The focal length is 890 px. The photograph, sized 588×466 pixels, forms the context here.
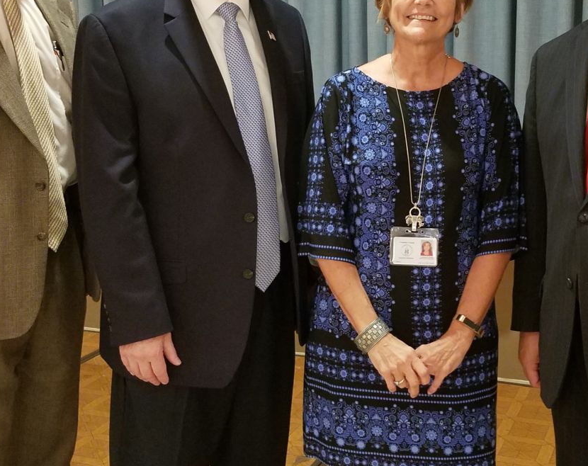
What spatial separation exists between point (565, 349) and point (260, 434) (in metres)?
0.85

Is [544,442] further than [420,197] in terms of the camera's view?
Yes

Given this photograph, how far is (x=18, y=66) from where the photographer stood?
6.65 feet

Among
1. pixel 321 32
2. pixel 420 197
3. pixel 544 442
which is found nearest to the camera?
pixel 420 197

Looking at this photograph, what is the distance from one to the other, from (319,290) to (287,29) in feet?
2.09

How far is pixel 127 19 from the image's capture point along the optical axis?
1947 millimetres

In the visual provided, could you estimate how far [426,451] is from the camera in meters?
1.93

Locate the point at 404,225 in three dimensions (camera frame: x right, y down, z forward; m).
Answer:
(0.24, -0.02, 1.89)

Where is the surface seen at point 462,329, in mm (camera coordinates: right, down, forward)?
(360, 206, 1878)

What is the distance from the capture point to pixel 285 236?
82.4 inches

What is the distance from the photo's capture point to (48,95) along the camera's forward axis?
6.81 feet

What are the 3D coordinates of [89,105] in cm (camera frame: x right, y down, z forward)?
(-44, -27, 191)

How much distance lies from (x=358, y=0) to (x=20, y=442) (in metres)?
1.89

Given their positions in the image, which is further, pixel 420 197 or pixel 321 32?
pixel 321 32

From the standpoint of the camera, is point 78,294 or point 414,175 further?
point 78,294

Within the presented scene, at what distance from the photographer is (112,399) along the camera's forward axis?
217 centimetres

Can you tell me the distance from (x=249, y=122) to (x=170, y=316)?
0.47 m

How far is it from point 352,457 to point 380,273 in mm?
420

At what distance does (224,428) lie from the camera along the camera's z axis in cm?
221

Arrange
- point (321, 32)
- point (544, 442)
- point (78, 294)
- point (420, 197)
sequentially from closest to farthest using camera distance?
point (420, 197), point (78, 294), point (544, 442), point (321, 32)

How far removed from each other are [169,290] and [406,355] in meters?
0.55

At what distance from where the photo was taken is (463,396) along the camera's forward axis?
1938 millimetres

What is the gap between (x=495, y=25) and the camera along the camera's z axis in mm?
2999
